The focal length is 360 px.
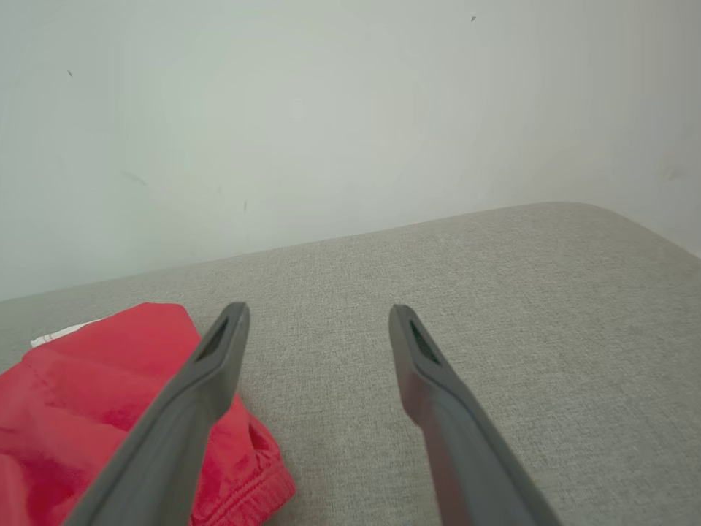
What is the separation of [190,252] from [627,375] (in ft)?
1.959

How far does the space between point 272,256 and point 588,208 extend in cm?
35.7

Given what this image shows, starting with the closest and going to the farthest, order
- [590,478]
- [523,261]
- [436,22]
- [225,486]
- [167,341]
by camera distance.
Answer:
[225,486] → [590,478] → [167,341] → [523,261] → [436,22]

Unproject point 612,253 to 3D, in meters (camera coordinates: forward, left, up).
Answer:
(0.318, -0.222, 0.008)

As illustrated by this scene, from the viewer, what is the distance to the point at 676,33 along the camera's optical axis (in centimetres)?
49.0

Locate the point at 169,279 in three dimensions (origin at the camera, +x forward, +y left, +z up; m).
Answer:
(0.378, 0.198, -0.019)

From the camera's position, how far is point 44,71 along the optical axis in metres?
0.449

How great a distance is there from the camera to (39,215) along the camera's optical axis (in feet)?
1.804

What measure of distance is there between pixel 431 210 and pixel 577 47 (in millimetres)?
288

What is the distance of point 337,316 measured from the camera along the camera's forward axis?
27.5 centimetres

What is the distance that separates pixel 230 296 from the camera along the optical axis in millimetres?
321

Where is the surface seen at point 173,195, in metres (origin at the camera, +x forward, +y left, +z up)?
(0.552, 0.284, 0.108)

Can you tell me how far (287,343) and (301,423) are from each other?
66mm

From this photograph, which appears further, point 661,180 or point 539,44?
point 661,180

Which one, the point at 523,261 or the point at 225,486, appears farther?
the point at 523,261

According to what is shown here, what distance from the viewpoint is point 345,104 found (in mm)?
506

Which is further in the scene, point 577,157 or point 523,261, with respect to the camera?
point 577,157

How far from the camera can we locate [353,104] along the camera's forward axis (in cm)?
50.8

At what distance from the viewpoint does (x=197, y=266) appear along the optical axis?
402 millimetres

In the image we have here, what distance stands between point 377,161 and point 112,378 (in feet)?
1.504

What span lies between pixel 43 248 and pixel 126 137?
275 millimetres

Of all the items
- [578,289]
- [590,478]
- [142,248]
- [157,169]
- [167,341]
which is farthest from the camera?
[142,248]

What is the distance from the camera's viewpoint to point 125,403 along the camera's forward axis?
18.3cm
